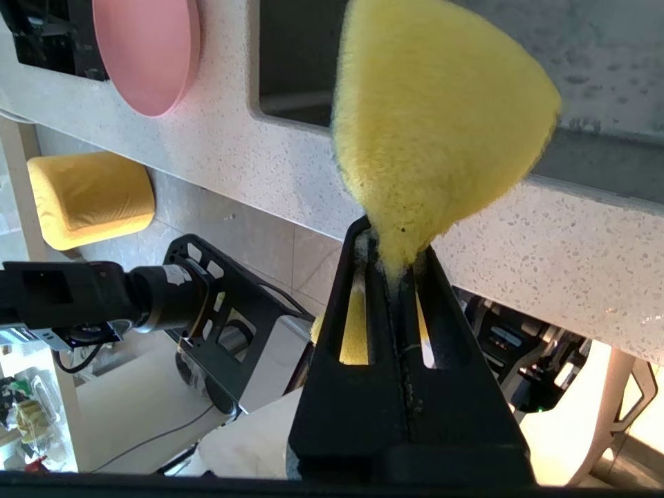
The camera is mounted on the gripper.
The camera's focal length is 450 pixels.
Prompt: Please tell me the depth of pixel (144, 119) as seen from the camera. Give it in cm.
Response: 60.5 centimeters

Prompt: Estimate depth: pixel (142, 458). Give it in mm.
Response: 1579 millimeters

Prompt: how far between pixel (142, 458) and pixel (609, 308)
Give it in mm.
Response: 1695 millimeters

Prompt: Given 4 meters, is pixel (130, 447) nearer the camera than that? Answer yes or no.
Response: yes

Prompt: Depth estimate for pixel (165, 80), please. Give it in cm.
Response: 54.0 centimeters

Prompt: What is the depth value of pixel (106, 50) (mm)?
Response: 574 millimeters

